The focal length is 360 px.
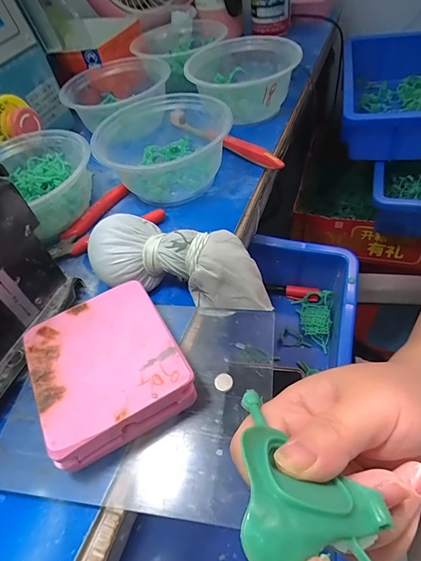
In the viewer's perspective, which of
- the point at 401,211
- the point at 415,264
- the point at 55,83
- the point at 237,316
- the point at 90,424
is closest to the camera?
the point at 90,424

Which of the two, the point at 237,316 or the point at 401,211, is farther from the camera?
the point at 401,211

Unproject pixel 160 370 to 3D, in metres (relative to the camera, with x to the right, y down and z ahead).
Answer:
(-0.030, 0.053, 0.211)

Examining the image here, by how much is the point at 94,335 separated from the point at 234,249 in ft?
0.377

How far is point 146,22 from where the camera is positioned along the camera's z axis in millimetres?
637

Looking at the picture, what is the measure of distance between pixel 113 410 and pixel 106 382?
1.9cm

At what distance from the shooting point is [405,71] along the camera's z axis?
2.051ft

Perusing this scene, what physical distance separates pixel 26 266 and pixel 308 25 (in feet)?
2.017

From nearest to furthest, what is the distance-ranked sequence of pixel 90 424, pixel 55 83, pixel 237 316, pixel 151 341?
pixel 90 424 → pixel 151 341 → pixel 237 316 → pixel 55 83

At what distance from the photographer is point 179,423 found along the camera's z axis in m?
0.223

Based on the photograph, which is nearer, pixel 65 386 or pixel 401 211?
pixel 65 386

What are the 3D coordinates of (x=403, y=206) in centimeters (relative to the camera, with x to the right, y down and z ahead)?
(26.2, -10.0, 48.3)

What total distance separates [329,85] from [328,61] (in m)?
0.057

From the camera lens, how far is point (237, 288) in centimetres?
26.4

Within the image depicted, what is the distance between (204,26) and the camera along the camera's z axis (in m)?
0.545

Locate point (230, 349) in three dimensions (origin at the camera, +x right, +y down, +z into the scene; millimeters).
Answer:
(14, 48, 249)

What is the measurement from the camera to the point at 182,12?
611 mm

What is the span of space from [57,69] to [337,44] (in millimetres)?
466

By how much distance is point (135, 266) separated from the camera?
0.878 ft

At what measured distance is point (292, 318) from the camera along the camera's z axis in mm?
419

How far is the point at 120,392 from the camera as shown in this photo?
0.673ft

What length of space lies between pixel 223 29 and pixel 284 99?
0.499 feet

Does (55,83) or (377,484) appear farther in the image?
(55,83)
